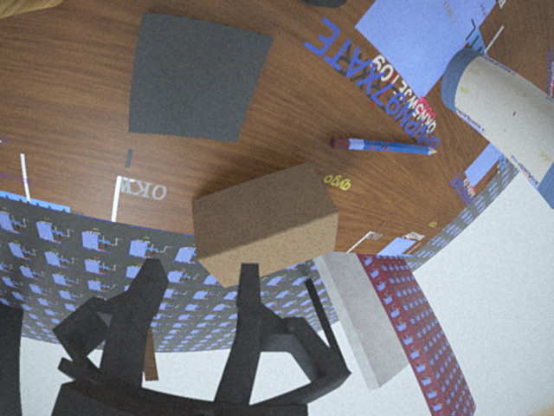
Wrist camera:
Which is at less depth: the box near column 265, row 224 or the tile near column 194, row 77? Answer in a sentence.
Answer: The closer one is the tile.
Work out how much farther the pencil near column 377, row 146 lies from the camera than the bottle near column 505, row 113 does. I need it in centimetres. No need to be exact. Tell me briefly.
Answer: By about 6 centimeters.
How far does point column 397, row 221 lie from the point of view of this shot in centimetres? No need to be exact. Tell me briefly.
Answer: 27 centimeters.
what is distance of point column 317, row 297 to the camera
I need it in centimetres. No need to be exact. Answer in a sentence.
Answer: That's 209 centimeters.
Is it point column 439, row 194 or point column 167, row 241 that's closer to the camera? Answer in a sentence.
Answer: Point column 439, row 194 is closer.
